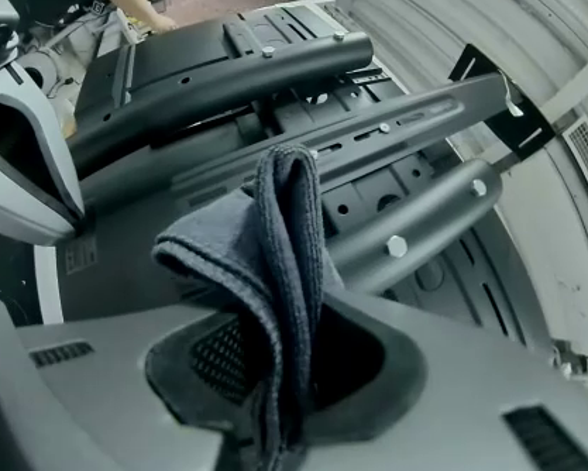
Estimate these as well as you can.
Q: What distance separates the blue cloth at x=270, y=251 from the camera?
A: 8.1 cm
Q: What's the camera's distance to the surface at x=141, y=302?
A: 20.6 cm
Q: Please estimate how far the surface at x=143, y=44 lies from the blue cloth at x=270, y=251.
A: 70.4 cm
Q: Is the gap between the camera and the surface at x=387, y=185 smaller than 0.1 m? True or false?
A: false
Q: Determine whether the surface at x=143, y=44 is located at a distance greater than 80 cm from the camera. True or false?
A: false
